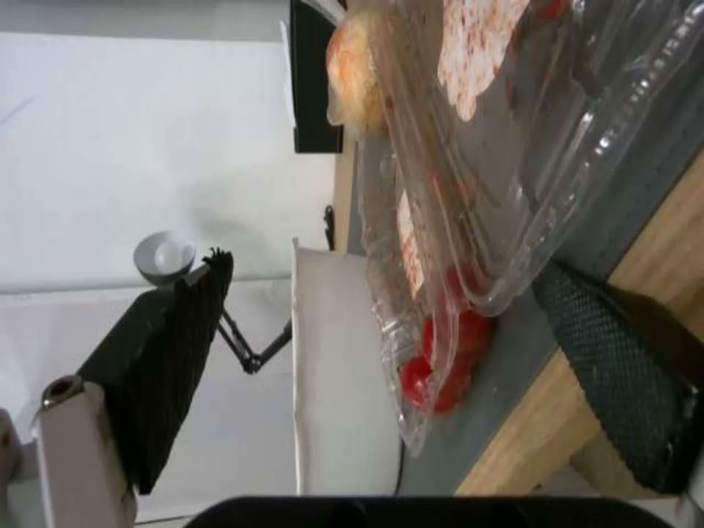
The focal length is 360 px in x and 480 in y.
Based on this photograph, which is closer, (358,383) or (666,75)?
(666,75)

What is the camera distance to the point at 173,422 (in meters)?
0.09

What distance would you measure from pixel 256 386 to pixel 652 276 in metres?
1.25

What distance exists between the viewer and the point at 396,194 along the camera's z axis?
0.28 m

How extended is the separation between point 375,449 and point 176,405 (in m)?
0.24

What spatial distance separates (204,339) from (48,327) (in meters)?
1.29

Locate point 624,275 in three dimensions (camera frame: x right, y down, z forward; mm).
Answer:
(77, 3, 100)

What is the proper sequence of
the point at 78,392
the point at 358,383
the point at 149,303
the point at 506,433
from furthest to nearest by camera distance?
the point at 358,383 → the point at 506,433 → the point at 149,303 → the point at 78,392

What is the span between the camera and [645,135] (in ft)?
0.30

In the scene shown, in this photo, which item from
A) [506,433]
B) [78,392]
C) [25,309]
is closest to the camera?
[78,392]

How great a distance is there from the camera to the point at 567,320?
103mm

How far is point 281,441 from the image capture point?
45.19 inches

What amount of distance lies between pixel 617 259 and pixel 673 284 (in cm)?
1.4

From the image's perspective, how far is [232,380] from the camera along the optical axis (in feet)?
4.01

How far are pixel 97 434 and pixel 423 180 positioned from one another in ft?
0.52

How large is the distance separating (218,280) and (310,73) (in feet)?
1.95

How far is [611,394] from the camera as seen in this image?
0.09 meters

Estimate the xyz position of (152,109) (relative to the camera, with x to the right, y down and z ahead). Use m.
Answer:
(-0.430, -0.247, 0.761)

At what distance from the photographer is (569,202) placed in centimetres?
11.5

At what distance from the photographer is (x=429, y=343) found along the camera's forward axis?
0.567 ft

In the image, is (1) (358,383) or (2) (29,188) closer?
(1) (358,383)

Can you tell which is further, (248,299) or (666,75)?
(248,299)

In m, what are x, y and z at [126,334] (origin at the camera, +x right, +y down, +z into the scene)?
(-0.053, 0.013, 0.084)
